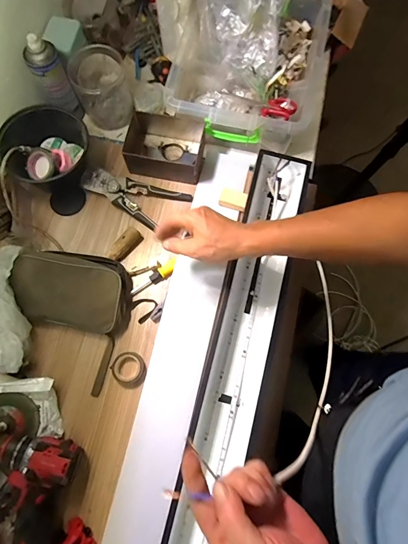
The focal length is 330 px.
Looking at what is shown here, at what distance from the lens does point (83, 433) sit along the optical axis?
0.563m

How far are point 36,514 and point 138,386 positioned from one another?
8.81 inches

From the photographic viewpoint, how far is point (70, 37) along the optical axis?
0.683m

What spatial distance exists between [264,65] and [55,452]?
0.823 m

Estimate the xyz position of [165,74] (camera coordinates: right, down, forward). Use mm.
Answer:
(-87, -442, 734)

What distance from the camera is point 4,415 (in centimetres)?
54.4

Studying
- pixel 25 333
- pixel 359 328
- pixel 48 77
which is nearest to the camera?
pixel 25 333

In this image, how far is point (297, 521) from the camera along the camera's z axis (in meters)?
0.294

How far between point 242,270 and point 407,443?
1.177 feet

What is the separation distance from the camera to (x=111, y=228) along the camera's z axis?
65.3 cm

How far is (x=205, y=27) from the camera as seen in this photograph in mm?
666

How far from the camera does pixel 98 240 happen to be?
65.0 centimetres

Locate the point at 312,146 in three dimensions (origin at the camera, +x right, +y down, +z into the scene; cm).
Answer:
(23.6, -27.3, 71.4)

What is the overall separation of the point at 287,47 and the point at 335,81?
3.102 feet

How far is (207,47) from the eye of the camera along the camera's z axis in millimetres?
703

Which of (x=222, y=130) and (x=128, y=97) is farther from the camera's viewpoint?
(x=128, y=97)

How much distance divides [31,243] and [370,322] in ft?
4.146

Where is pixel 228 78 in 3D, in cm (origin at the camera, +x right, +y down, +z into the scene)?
(5.2, -42.1, 71.4)

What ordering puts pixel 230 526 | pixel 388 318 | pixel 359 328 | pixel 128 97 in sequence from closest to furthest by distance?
pixel 230 526 → pixel 128 97 → pixel 359 328 → pixel 388 318

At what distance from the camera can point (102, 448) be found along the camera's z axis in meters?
0.562

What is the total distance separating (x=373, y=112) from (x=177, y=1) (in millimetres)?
1295

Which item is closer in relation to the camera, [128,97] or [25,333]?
[25,333]
